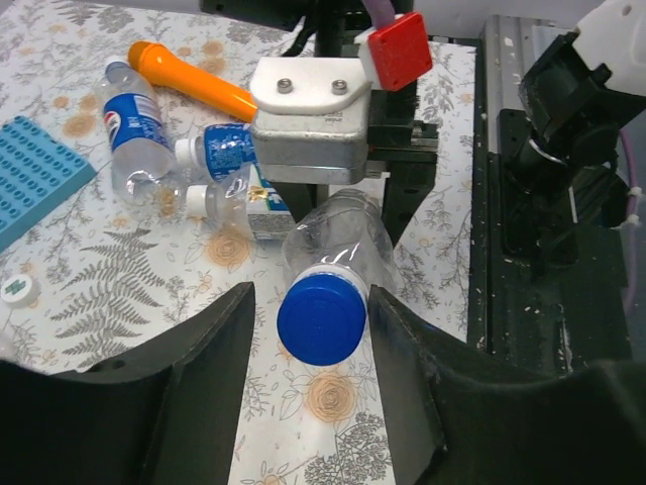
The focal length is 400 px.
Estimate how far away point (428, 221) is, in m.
0.407
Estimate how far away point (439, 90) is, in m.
0.502
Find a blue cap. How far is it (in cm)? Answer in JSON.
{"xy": [321, 313], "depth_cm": 13.3}
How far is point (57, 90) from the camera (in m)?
0.511
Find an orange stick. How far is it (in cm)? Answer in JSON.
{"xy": [148, 58], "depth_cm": 47.3}
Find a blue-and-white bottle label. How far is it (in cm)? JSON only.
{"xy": [131, 115], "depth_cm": 40.1}
